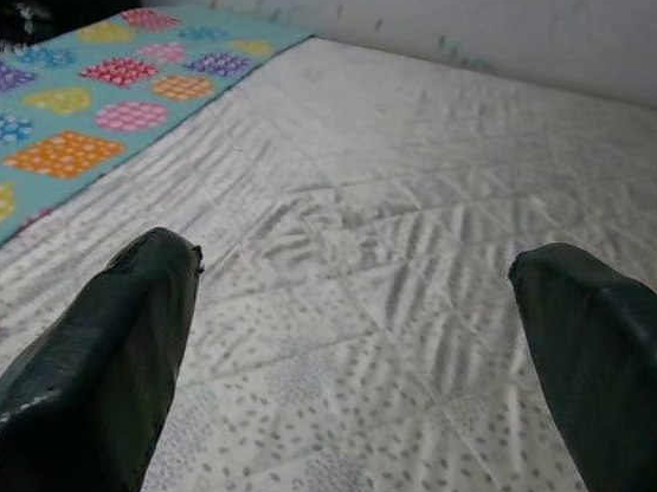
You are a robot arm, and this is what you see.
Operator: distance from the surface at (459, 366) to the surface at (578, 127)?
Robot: 81 centimetres
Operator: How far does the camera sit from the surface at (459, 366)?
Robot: 50 centimetres
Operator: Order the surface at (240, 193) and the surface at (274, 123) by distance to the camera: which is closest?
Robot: the surface at (240, 193)
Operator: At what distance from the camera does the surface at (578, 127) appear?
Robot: 108 centimetres
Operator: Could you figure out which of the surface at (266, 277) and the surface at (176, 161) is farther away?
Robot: the surface at (176, 161)
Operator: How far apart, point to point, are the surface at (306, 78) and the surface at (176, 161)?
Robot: 48 centimetres
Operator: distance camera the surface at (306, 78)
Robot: 111 centimetres
